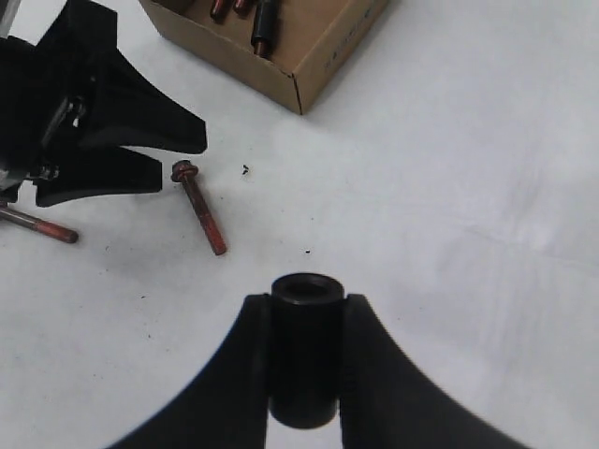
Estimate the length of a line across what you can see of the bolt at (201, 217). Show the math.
True span: about 7.3 cm
Opposite edges: (180, 160), (214, 253)
Span in pixels = sqrt((214 - 180)^2 + (253 - 160)^2) = 99 px
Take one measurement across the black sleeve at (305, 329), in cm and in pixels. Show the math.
True span: about 3.7 cm
Opposite edges: (299, 429), (309, 274)
Span in pixels = sqrt((309 - 299)^2 + (429 - 274)^2) = 155 px
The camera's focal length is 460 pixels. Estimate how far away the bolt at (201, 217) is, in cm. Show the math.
Depth = focal length * true span / span in pixels = 460 * 7.3 / 99 = 33.9 cm
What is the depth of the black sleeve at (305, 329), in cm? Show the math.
Depth = focal length * true span / span in pixels = 460 * 3.7 / 155 = 11.0 cm
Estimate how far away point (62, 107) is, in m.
0.210
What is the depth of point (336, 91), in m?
0.360
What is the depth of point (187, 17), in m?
0.393
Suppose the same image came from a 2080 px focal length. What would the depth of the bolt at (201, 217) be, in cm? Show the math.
Depth = focal length * true span / span in pixels = 2080 * 7.3 / 99 = 153.4 cm
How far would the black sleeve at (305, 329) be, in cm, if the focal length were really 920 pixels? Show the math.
Depth = focal length * true span / span in pixels = 920 * 3.7 / 155 = 22.0 cm
